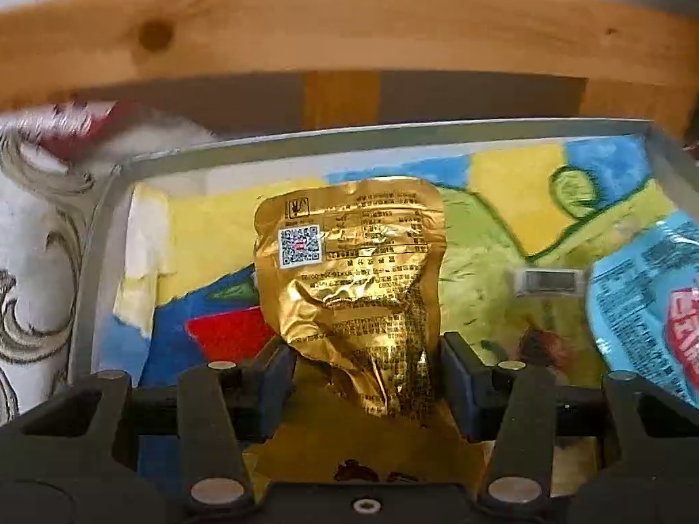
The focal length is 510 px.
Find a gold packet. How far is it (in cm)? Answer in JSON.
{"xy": [348, 259], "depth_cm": 15.4}
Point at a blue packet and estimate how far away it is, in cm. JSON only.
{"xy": [672, 314], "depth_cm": 13.4}
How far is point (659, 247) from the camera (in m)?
0.146
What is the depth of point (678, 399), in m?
0.078
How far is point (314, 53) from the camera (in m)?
0.277
